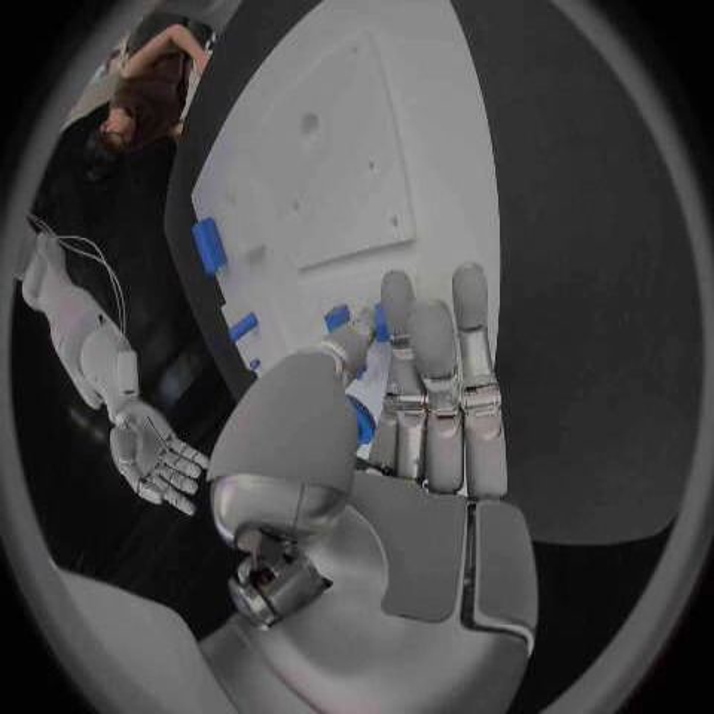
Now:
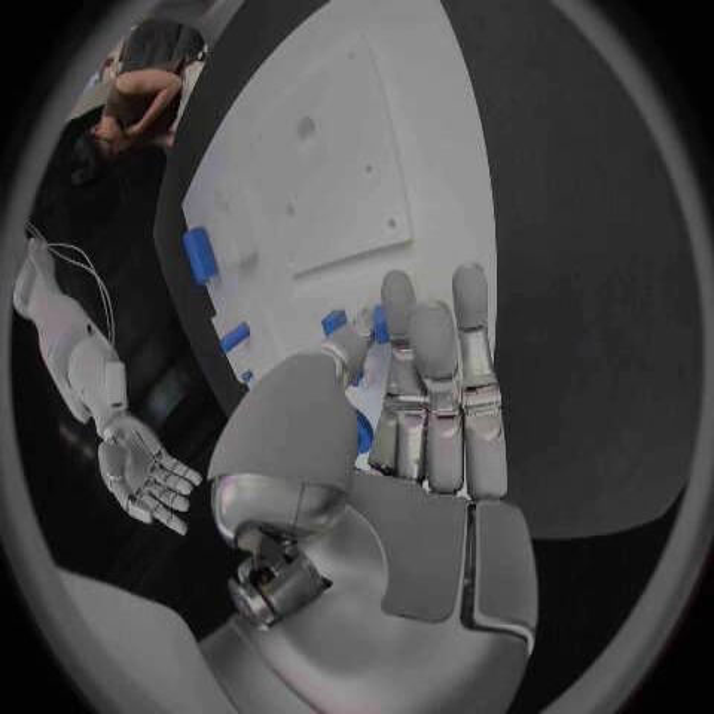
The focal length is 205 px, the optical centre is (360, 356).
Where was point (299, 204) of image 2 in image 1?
[304, 200]
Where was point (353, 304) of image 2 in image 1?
[356, 299]
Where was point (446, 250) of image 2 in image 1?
[449, 249]
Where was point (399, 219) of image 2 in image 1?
[402, 217]
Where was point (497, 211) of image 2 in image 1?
[501, 212]
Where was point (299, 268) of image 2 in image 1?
[305, 262]
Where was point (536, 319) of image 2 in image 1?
[538, 322]
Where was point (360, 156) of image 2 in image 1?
[363, 154]
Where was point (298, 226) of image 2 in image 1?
[303, 222]
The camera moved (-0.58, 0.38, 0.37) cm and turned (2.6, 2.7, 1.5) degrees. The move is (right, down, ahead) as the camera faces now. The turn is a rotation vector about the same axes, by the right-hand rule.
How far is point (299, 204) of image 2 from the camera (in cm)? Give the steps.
Match in image 1: (304, 200)
Lens distortion: too large to triangulate
Depth ≈ 13.5 cm
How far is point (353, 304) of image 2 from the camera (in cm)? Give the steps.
Match in image 1: (356, 299)
Lens distortion: too large to triangulate
Depth ≈ 15.5 cm
